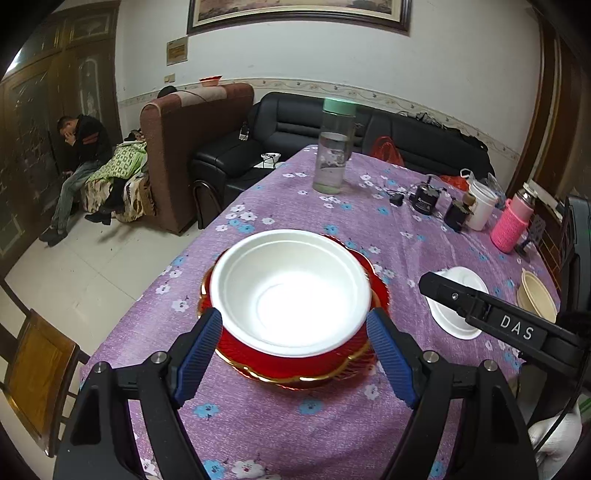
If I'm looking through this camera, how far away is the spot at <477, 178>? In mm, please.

1061 mm.

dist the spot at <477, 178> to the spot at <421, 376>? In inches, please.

About 62.7 in apart.

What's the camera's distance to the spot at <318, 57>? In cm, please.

Around 123.4 cm.

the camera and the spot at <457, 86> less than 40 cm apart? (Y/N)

N

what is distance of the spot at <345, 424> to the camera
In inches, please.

6.5 in.

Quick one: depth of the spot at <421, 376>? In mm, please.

Around 64 mm.

